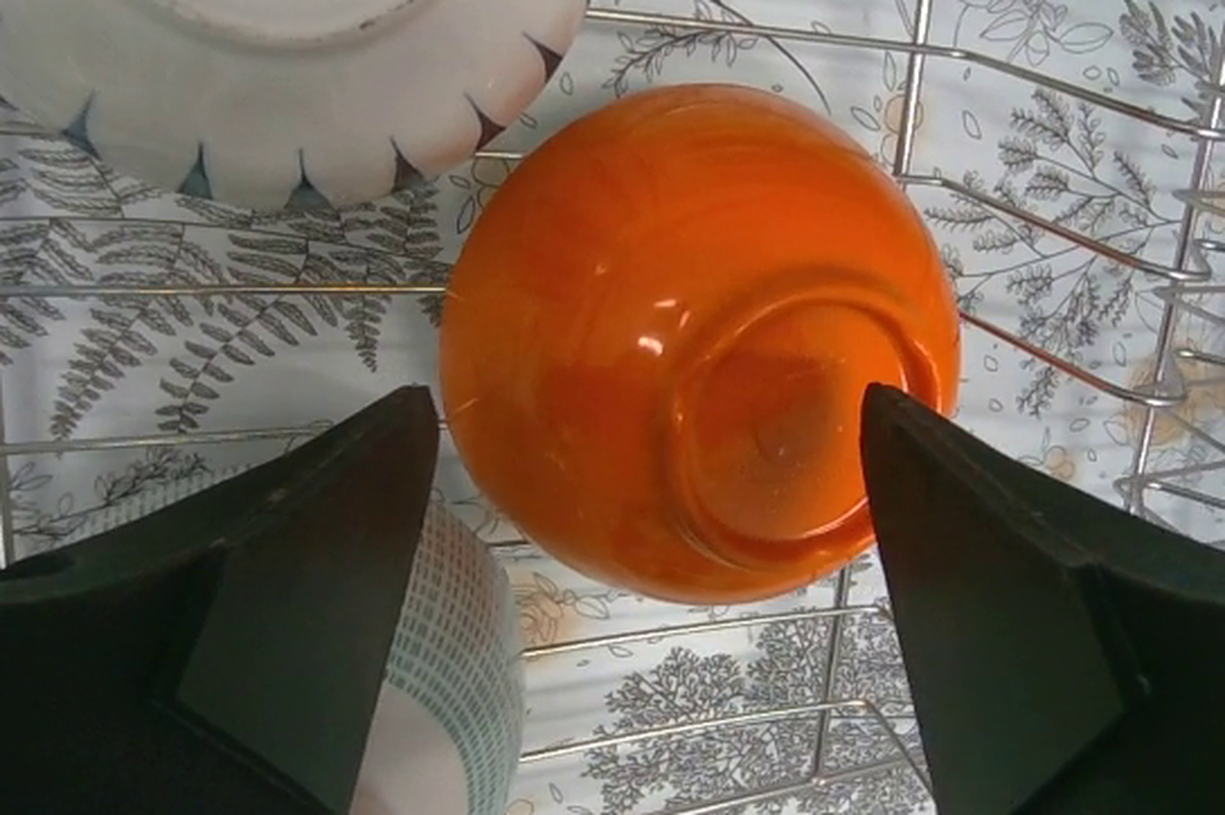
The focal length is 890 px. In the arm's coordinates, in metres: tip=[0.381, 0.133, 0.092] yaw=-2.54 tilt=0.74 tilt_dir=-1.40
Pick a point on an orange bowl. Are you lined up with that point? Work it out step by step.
Orange bowl: pixel (685, 287)
Going straight down, the gripper lands at: (645, 404)
Offset right in the picture ≈ 0.009 m
Offset up in the picture ≈ 0.019 m
Picture right, in the arm's axes = (cos(yaw), sin(yaw)) = (cos(-2.54), sin(-2.54)) = (-0.824, -0.566)
Picture up, in the arm's axes = (-sin(yaw), cos(yaw)) = (0.566, -0.824)
Move = offset right × picture right + offset up × picture up = 0.009 × (-0.824, -0.566) + 0.019 × (0.566, -0.824) = (0.003, -0.021) m
New position = tip + move = (0.381, 0.133) + (0.003, -0.021) = (0.384, 0.112) m
Distance to move = √(0.003² + (-0.021)²) = 0.021 m
Lined up (within 0.02 m)? 0.021 ≥ 0.02, so no
